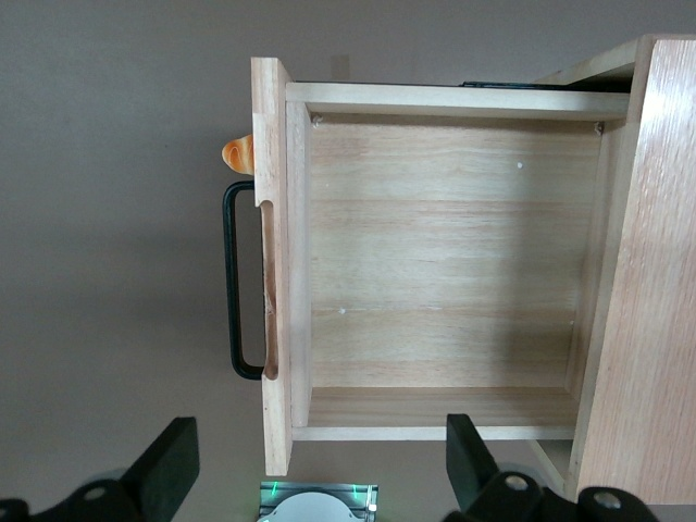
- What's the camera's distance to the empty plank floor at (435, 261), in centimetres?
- Around 39.3 cm
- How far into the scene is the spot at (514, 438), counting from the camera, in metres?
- Around 0.366 m
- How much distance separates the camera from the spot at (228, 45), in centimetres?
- Around 53.5 cm
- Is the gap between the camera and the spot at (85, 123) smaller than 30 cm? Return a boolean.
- False
